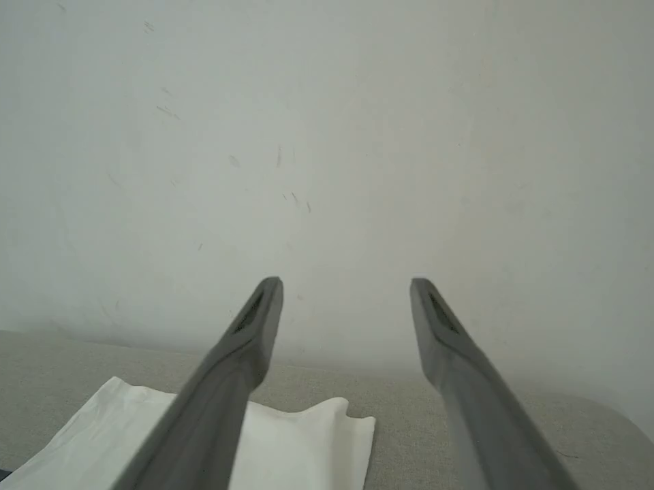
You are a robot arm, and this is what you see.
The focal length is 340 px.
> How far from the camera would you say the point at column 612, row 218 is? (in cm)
Roughly 37.0 cm
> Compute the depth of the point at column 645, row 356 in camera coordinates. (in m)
Roughly 0.438 m
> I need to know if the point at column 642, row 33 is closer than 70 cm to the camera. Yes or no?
Yes
